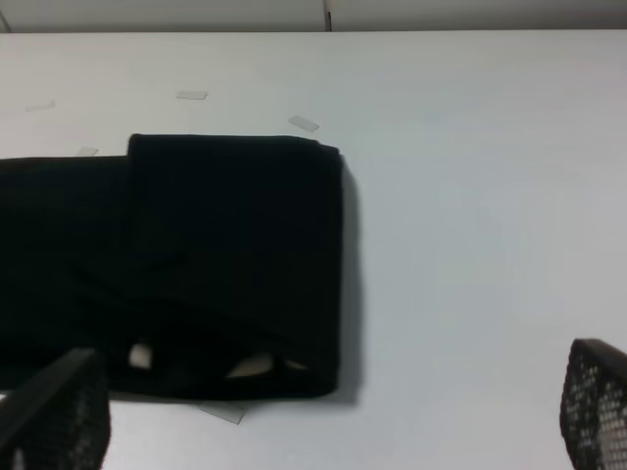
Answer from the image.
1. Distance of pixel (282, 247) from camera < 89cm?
Yes.
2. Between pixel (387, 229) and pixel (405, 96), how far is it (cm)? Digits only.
17.3
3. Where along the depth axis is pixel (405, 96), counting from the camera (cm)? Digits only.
59.4
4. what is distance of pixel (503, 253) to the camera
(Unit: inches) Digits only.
18.3
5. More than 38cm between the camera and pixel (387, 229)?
Yes.
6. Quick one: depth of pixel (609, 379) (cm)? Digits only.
11.4
